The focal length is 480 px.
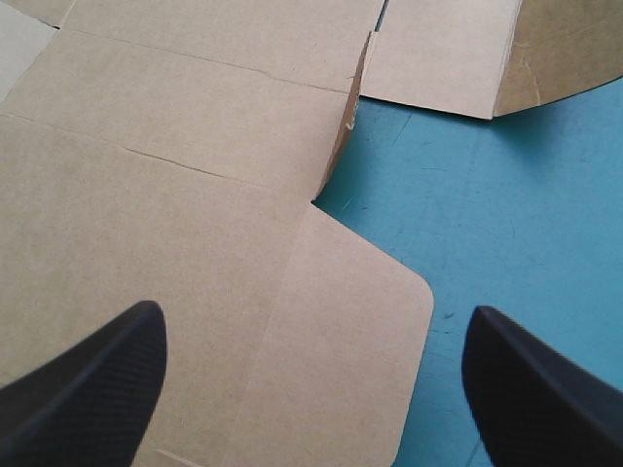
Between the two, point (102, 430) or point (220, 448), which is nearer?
point (102, 430)

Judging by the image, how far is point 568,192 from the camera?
1.084 ft

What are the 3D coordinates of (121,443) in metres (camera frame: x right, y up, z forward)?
(-0.038, -0.047, 0.098)

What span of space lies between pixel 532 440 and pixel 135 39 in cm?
42.7

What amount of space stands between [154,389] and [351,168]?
26.2cm

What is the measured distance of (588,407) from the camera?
0.252 feet

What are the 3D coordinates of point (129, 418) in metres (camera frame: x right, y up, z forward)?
(-0.038, -0.044, 0.102)

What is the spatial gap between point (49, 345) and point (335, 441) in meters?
0.204

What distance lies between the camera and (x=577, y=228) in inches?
12.66

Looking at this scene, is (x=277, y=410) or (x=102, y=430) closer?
(x=102, y=430)

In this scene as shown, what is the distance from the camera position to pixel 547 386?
0.277ft

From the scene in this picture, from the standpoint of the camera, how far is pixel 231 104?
0.387m

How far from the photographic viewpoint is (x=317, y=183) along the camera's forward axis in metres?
0.354

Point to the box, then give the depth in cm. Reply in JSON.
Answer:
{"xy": [195, 147], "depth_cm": 37.6}

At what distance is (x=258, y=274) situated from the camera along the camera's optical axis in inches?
13.14

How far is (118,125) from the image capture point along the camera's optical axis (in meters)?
0.390

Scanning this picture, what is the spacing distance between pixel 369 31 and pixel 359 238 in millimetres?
178

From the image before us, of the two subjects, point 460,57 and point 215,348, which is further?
point 460,57
